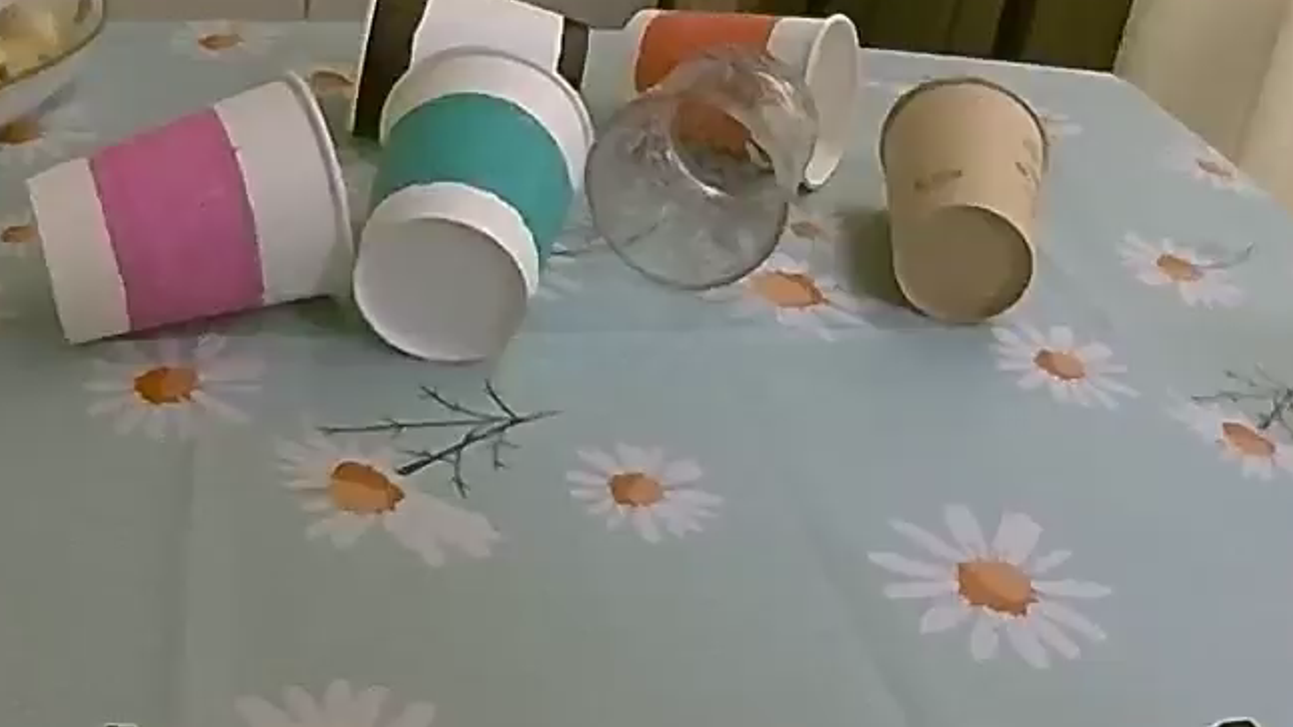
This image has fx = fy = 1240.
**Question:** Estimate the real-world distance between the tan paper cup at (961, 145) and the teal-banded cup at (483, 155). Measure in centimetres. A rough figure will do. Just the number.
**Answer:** 19

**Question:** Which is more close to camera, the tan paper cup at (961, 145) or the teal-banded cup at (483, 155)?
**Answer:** teal-banded cup

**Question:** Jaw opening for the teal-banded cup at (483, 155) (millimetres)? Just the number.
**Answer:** 57

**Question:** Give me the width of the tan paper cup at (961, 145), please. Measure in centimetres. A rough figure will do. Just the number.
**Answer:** 6

